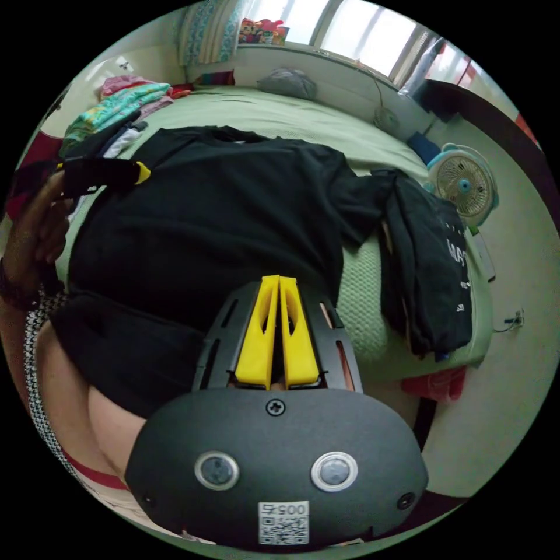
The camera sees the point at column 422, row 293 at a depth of 15 cm.
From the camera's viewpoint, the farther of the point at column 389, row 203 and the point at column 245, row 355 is the point at column 389, row 203.
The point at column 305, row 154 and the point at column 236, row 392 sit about 35 cm from each other.
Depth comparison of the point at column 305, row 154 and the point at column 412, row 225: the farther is the point at column 305, row 154.
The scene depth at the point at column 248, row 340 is 7 cm.
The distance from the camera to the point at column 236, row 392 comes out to 5 cm.
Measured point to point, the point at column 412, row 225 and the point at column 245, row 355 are 27 cm apart.
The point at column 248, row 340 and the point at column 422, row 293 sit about 20 cm from each other.
